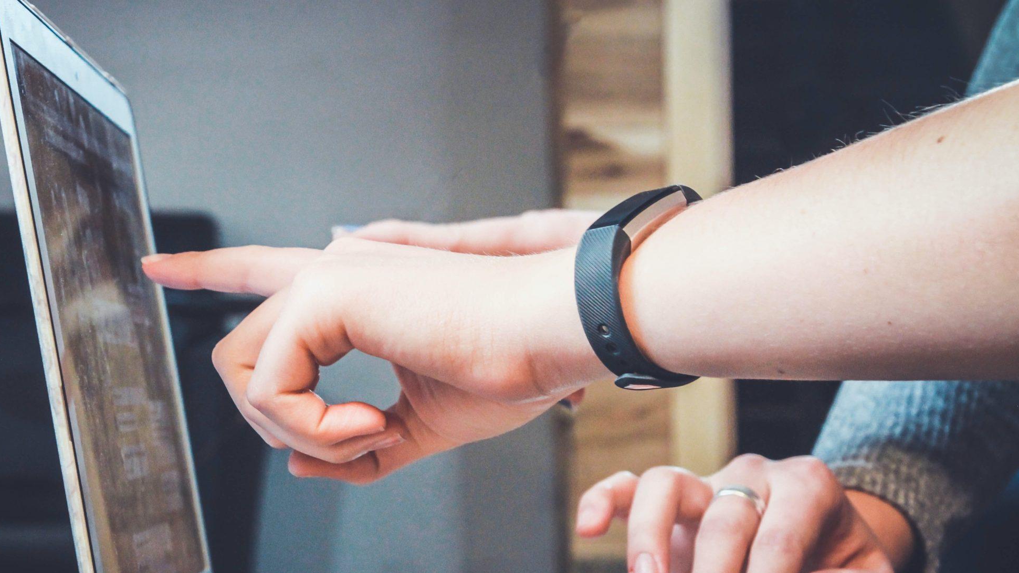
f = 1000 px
Estimate depth: the black wristband at x=606, y=284.
[A] 28.2 cm
[B] 17.6 cm
Answer: A
